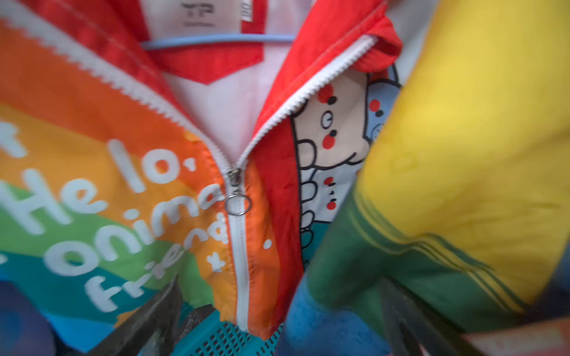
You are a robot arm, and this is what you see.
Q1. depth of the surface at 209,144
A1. 0.126 metres.

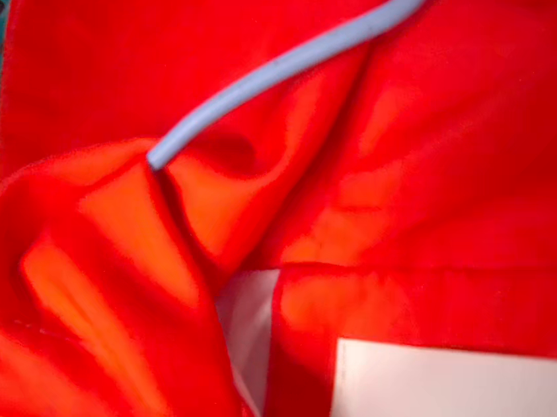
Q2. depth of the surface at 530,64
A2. 0.087 metres.

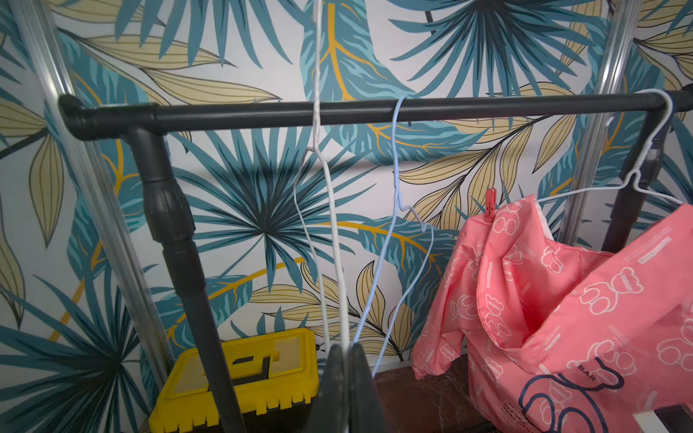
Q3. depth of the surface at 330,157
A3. 0.588 metres.

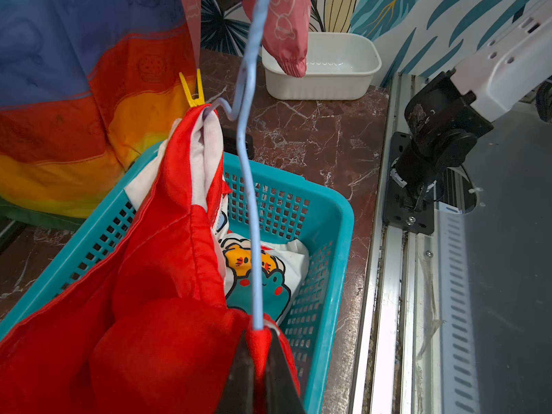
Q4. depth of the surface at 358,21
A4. 0.539 metres.

